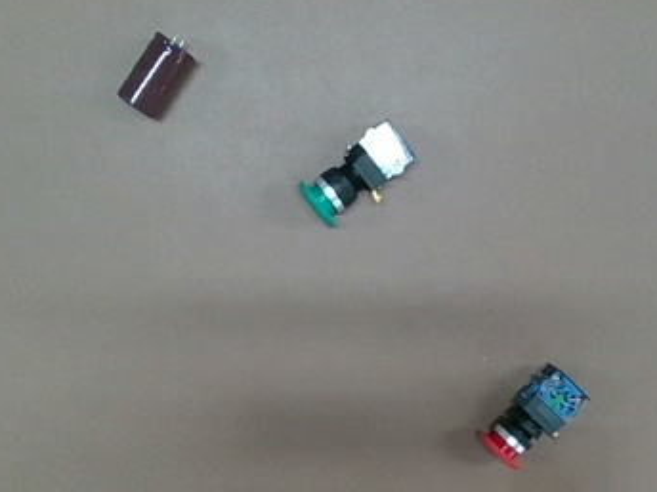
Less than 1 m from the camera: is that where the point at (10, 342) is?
yes
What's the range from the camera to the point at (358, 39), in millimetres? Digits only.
529
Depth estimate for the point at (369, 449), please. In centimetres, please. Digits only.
55.7
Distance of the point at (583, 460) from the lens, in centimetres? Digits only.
55.7
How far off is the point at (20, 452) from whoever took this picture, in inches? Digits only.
22.0
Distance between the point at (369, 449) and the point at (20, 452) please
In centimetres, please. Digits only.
26.8
